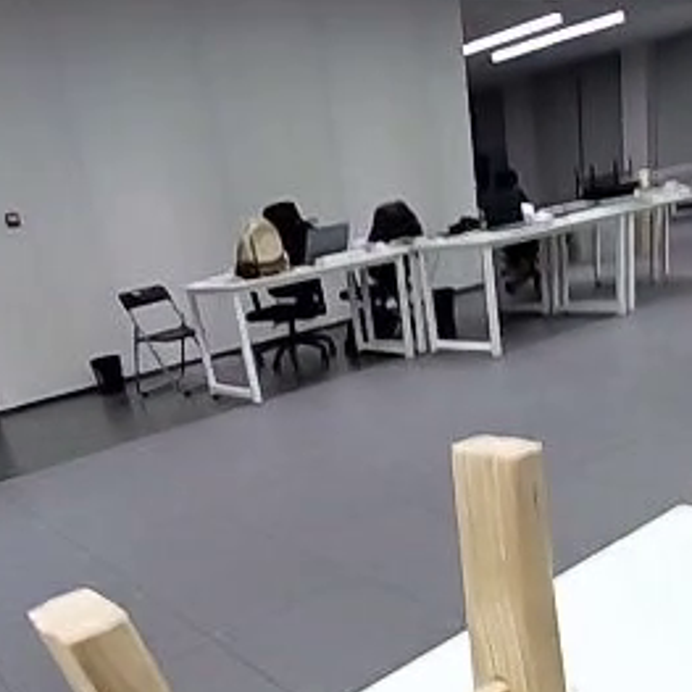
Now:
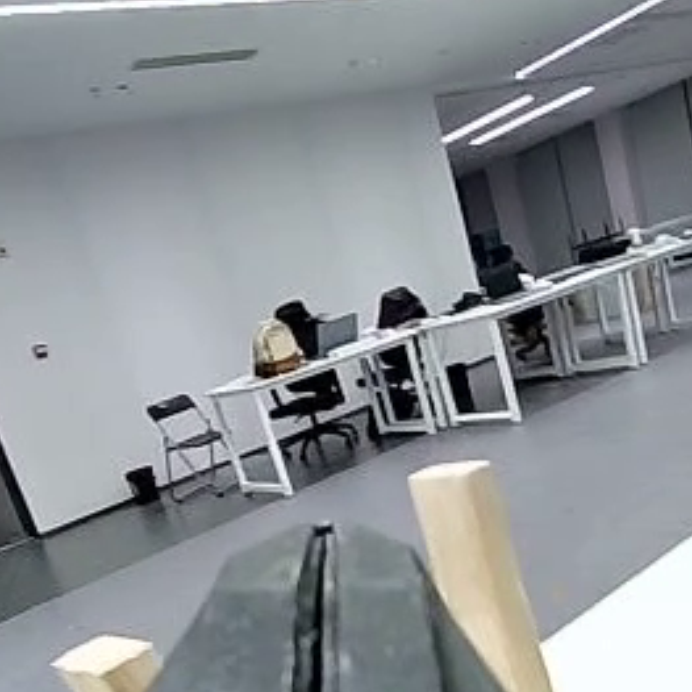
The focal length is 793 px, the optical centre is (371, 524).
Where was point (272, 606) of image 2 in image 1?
moved
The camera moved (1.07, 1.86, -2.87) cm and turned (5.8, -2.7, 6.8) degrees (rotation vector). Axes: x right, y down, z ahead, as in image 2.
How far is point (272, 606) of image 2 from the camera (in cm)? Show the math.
Same point in image 1: it moved, so can't triangulate
Depth ≈ 7.3 cm
